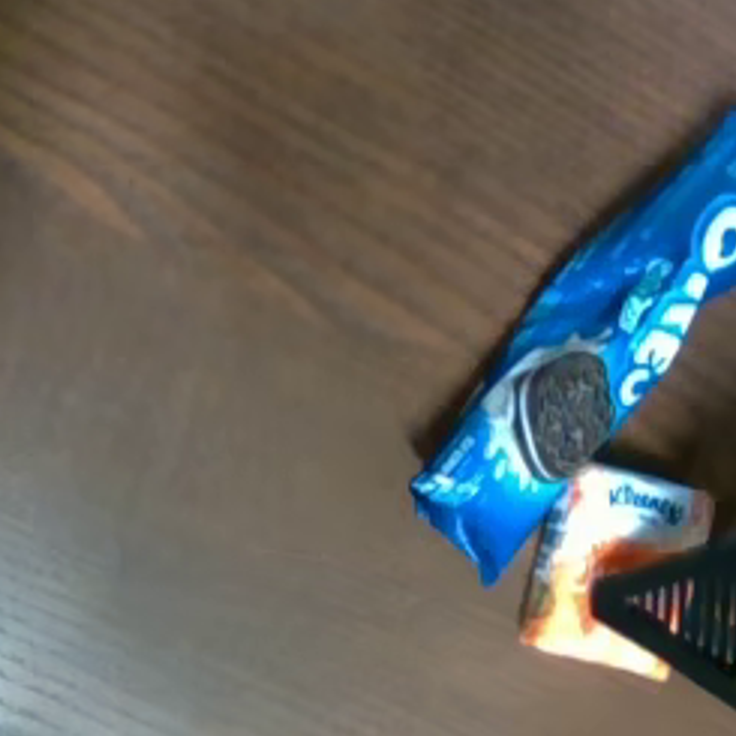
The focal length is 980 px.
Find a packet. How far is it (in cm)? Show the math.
Pixel: (710, 238)
Endpoints: (552, 284), (655, 381)
Size in the image = sqrt((655 - 552)^2 + (381 - 284)^2) = 141 px
Real size: about 5.2 cm
Depth = focal length * real size / size in the image = 980 * 5.2 / 141 = 36.1 cm
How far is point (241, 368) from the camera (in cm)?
36.5
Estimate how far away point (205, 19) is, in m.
0.352
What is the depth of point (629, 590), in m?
0.338
